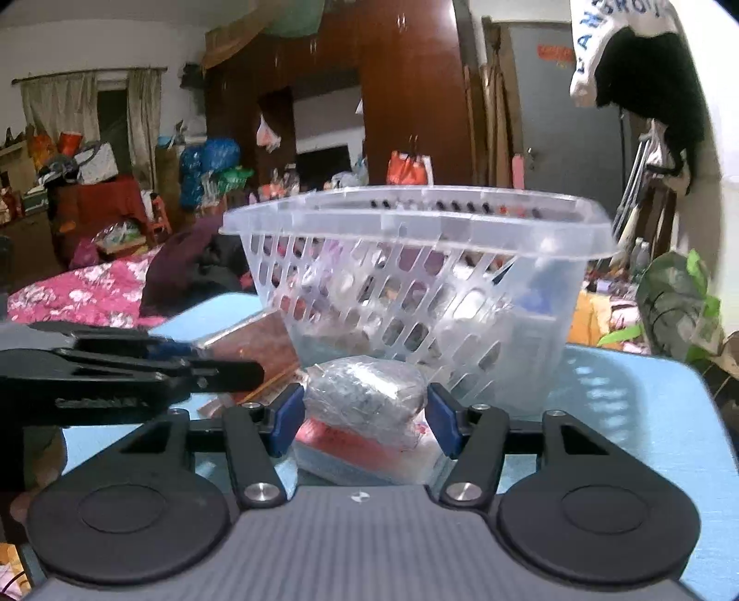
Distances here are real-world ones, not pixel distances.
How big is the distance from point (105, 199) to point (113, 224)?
25.0 centimetres

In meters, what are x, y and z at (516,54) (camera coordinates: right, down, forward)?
(1.085, -1.828, 1.801)

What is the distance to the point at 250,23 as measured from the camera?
7.656 ft

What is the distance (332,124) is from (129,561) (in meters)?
3.435

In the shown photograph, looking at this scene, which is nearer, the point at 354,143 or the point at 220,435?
the point at 220,435

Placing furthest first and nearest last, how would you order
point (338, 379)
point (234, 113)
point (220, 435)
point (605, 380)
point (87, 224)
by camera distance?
point (234, 113) → point (87, 224) → point (605, 380) → point (338, 379) → point (220, 435)

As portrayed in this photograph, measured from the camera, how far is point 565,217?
265mm

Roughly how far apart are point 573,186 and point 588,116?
54.3cm

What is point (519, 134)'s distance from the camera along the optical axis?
2.089 m

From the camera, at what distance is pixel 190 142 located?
3.019 m

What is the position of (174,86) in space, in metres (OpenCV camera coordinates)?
(-2.196, -2.560, 2.905)

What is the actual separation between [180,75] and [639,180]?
441.5 centimetres

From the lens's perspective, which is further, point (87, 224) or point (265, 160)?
point (265, 160)

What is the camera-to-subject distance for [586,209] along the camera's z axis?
0.232m

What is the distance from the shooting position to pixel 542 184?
2.125 metres

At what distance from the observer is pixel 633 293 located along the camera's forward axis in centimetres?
92.8

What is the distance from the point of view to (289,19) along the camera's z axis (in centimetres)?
212.9

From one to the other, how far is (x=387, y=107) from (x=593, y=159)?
152.4 cm

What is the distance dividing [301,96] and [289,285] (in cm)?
334.1

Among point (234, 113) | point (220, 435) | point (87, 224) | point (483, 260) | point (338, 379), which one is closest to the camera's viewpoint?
point (220, 435)

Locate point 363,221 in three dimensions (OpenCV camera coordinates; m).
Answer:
(-0.001, -0.047, 0.180)

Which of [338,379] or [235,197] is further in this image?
[235,197]

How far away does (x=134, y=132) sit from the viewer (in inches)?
106.66
